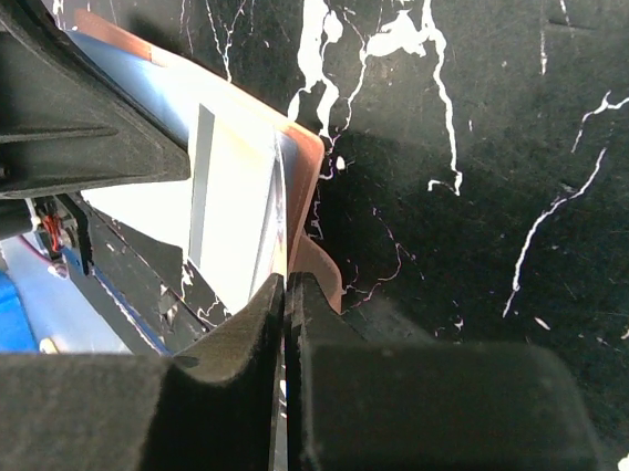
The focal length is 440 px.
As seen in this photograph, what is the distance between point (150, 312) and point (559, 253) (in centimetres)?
28.8

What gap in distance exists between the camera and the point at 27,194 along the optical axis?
6.77 inches

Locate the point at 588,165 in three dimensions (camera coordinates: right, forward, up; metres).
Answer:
(0.064, 0.101, 0.016)

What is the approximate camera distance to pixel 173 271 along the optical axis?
0.892ft

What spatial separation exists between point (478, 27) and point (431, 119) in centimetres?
2.6

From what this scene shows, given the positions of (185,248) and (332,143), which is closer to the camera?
(332,143)

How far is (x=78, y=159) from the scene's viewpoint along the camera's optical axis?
180 millimetres

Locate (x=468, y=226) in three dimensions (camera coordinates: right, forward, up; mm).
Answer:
(45, 127, 3)

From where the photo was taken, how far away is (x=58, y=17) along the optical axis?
0.859ft

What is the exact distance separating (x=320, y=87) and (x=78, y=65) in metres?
0.099

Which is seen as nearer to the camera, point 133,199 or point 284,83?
point 284,83

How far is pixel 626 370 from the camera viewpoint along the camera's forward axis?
0.111m

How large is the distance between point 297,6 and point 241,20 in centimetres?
2.9

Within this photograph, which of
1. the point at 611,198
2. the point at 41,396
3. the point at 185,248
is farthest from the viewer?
the point at 185,248

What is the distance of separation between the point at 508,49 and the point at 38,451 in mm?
116

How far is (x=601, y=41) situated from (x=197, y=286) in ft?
0.724

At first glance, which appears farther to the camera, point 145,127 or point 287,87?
point 145,127

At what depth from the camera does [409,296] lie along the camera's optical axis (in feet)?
0.495

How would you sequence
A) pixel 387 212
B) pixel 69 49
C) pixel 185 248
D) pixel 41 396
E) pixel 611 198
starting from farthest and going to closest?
pixel 185 248 → pixel 69 49 → pixel 387 212 → pixel 611 198 → pixel 41 396

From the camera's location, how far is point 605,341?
0.367 ft

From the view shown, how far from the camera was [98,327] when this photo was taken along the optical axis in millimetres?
443

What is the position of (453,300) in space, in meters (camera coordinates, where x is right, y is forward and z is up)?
(0.044, 0.139, -0.021)

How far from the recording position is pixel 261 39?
0.512ft
